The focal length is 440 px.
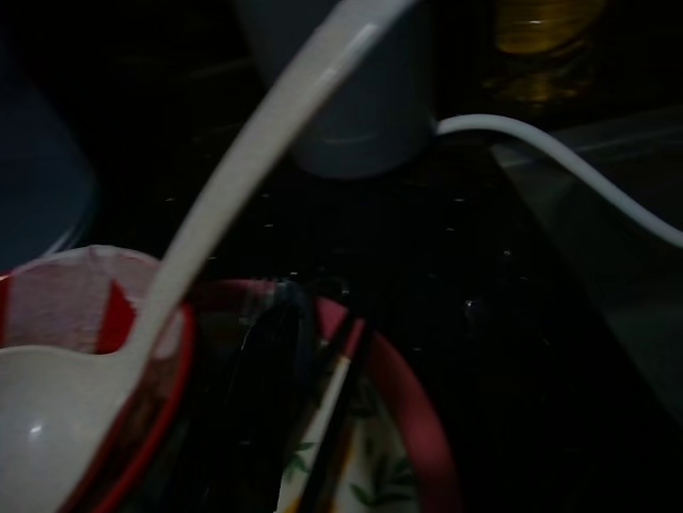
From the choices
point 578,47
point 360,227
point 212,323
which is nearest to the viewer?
point 212,323

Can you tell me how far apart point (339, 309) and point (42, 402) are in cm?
12.4

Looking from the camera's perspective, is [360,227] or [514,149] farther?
[514,149]

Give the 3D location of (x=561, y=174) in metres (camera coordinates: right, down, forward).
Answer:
(0.155, -0.055, 0.312)

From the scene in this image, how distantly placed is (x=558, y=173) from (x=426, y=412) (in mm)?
225

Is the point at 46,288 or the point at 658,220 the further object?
the point at 658,220

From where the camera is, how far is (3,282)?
0.173 m

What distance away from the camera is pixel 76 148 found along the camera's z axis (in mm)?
310

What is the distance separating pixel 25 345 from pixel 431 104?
0.858ft

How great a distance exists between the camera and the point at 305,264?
0.250 metres

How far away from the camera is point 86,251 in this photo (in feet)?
0.566

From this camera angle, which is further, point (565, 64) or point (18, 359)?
point (565, 64)

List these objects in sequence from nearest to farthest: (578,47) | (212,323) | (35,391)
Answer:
1. (35,391)
2. (212,323)
3. (578,47)

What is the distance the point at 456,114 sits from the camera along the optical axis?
32.6 cm

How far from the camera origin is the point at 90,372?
16.6 cm

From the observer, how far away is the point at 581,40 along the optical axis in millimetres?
317

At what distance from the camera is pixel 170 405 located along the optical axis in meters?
0.104

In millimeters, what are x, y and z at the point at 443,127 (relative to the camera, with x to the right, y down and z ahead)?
(70, -89, 314)

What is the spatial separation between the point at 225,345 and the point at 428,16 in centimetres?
22.0

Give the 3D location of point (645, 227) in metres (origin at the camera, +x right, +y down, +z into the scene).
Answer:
(0.220, -0.018, 0.320)

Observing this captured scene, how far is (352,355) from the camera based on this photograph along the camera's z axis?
189 millimetres

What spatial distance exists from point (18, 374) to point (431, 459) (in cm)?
15.9

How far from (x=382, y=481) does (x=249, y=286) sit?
0.352 ft
